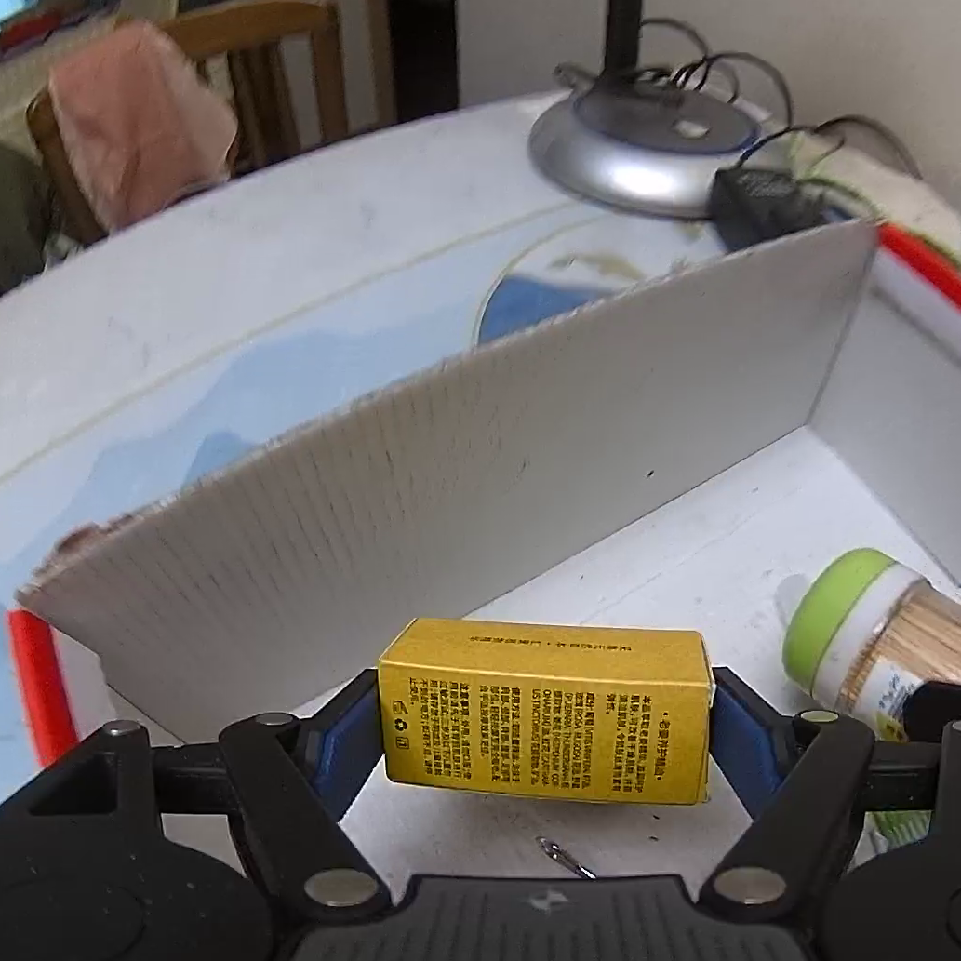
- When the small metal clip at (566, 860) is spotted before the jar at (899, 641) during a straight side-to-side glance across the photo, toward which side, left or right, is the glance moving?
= right
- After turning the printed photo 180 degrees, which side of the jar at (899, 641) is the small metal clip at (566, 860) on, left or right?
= right
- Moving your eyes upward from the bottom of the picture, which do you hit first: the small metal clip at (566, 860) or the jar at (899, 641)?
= the small metal clip
